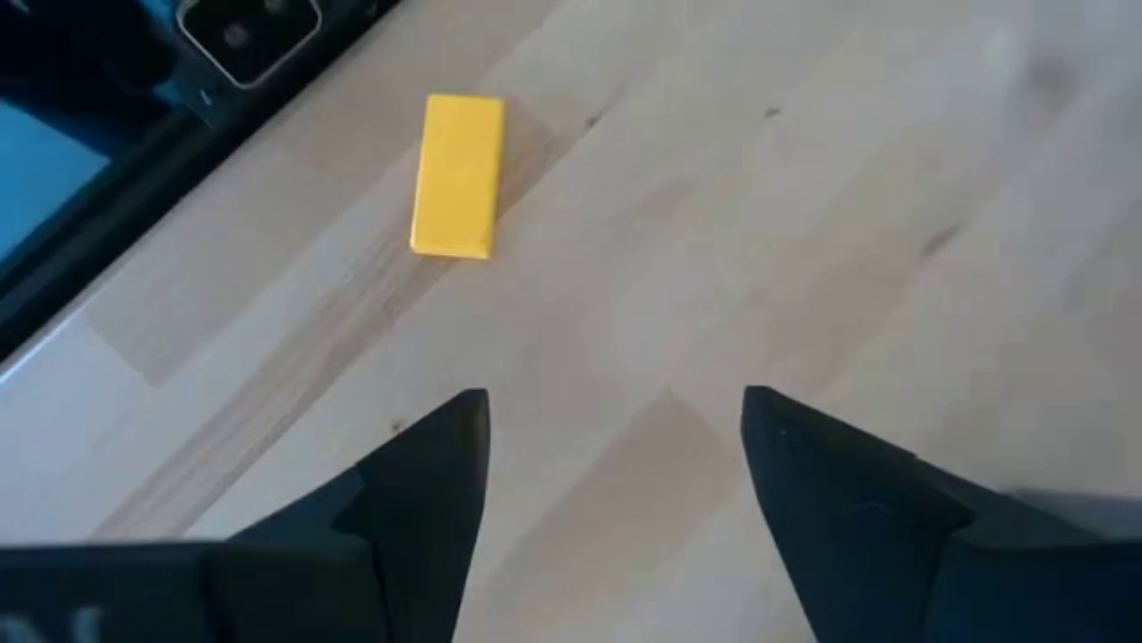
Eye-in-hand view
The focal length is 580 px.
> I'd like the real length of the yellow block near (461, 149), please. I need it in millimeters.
Around 64mm
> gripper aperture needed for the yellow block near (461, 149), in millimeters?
Around 30mm
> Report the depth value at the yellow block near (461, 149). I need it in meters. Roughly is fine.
Around 0.23m
